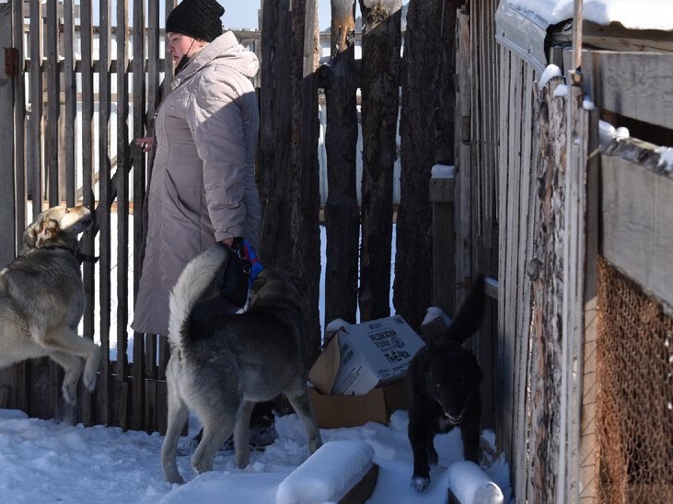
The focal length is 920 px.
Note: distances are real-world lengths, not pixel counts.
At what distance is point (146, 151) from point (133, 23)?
2.58 feet

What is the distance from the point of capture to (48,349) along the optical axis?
5.75 m

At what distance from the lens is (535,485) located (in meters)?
2.90

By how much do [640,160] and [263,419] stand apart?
420 cm

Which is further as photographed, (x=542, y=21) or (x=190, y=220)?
(x=190, y=220)

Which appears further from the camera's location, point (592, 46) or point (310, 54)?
point (310, 54)

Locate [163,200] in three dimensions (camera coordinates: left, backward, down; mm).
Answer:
(1006, -5333, -302)

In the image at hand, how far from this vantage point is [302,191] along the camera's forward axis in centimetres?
599

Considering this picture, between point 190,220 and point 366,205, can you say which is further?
point 366,205

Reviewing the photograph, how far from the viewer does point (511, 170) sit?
13.3 ft

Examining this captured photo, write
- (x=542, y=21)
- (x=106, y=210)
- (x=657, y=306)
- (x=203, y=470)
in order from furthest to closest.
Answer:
(x=106, y=210), (x=203, y=470), (x=542, y=21), (x=657, y=306)

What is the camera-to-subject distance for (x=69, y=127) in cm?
571

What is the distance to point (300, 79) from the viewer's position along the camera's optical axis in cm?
588

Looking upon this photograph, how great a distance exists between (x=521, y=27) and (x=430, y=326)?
285 centimetres

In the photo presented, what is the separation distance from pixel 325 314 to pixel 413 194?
3.33 ft

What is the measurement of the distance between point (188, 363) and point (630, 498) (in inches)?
101

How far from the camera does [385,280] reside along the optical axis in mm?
6308

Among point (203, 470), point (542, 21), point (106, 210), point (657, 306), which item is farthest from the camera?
point (106, 210)

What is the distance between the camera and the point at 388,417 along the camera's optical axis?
580 cm

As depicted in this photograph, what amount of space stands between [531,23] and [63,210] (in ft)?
11.6

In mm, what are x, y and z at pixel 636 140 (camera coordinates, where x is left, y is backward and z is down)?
(-679, -2119, -253)

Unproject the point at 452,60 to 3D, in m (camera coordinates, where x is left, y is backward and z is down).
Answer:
(-0.78, -6.25, -1.29)

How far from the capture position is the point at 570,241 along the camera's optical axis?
242cm
